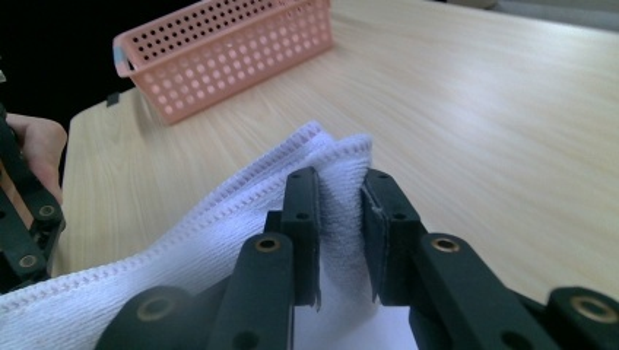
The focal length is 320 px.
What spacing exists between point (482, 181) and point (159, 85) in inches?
14.44

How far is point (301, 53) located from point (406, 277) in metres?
0.431

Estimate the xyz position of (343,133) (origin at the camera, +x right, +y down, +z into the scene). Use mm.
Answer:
(35, -42, 324)

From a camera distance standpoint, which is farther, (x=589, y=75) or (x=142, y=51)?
(x=142, y=51)

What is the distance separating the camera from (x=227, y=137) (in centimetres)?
37.2

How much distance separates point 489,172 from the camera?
247 millimetres

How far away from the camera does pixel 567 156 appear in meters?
0.241

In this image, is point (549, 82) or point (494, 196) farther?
point (549, 82)

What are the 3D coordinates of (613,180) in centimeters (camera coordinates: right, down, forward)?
(21.0, 0.4, 21.8)

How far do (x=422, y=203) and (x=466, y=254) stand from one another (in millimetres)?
184

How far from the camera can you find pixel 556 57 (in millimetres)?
331

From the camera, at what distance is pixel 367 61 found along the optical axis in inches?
16.62

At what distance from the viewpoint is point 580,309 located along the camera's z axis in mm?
54

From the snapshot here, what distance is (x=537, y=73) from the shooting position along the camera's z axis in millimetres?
320

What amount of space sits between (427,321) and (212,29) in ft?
2.009

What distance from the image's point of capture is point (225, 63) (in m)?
0.412

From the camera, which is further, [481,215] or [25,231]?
[481,215]
